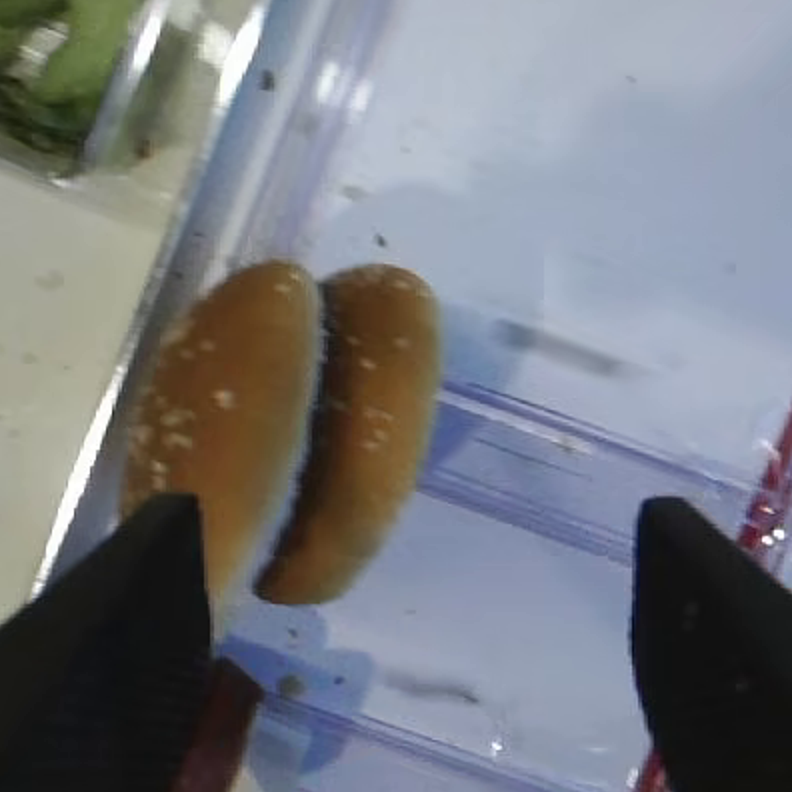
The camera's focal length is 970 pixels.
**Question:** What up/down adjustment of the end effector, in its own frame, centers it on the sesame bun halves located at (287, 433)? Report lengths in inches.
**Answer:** down 0.8

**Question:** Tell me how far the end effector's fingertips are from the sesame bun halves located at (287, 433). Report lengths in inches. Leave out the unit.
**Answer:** 3.1

